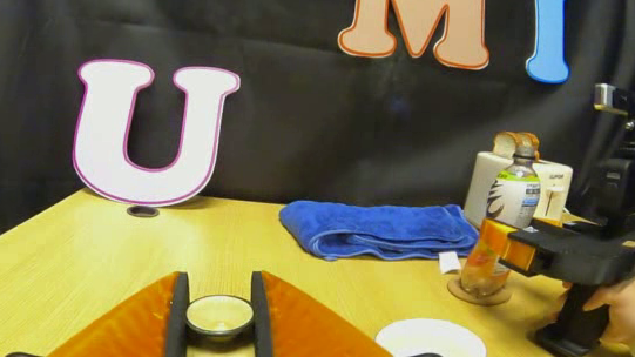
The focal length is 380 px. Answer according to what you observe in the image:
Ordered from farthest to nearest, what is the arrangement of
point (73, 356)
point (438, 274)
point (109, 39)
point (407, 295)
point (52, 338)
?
point (109, 39), point (438, 274), point (407, 295), point (52, 338), point (73, 356)

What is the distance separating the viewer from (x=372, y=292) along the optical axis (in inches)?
16.81

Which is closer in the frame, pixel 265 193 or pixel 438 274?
pixel 438 274

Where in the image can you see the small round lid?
[220,315]

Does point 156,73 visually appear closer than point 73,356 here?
No

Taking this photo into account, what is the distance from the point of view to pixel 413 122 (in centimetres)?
73.1

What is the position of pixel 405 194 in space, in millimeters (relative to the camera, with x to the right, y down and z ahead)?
(187, 42, 784)

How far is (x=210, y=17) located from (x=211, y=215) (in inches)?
16.01

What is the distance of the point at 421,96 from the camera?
28.00 inches

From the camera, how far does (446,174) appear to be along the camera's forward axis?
0.776m

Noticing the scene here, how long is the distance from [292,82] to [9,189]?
0.586m

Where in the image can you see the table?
(36,291)

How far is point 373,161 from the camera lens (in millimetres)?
752

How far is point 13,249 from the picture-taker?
320 millimetres

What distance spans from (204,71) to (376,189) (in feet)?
1.418

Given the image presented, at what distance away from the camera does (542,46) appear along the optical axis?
0.705 meters

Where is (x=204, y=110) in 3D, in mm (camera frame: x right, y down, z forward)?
(-204, -138, 649)

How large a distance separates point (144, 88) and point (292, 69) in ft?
0.922

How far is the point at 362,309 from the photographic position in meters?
0.384
